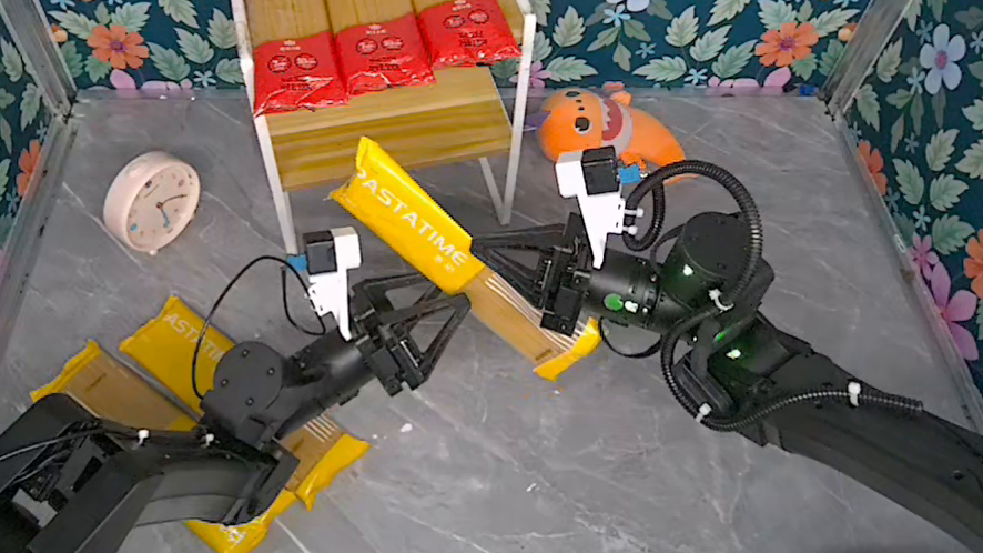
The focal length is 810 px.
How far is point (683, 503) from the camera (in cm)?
85.9
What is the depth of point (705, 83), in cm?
125.8
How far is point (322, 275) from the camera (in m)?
0.694
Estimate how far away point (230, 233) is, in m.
1.085
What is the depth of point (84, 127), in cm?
122.2
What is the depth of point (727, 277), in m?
0.583
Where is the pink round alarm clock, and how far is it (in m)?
(154, 199), 1.015 m
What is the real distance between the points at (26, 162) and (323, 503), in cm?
68.5
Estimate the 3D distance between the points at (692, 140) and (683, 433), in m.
0.443
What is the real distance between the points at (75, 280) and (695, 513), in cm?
78.2
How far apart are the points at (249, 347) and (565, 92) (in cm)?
62.1
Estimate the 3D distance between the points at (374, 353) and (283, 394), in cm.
8.7
